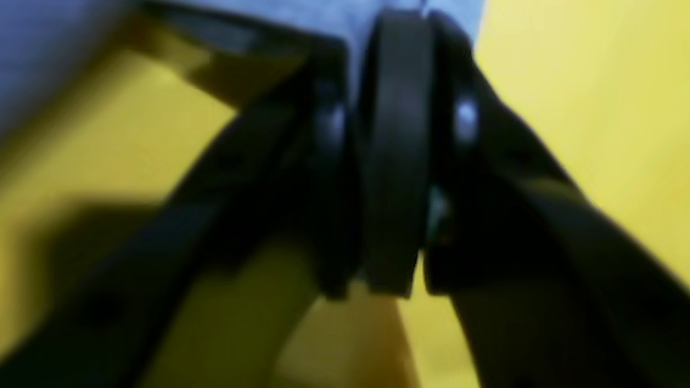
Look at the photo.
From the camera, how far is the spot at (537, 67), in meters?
0.145m.
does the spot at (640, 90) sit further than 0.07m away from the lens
Yep.
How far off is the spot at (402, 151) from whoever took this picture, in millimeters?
96mm.
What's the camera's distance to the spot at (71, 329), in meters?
0.064m.
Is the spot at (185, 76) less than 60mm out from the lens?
Nope.
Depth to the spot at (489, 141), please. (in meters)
0.089m.
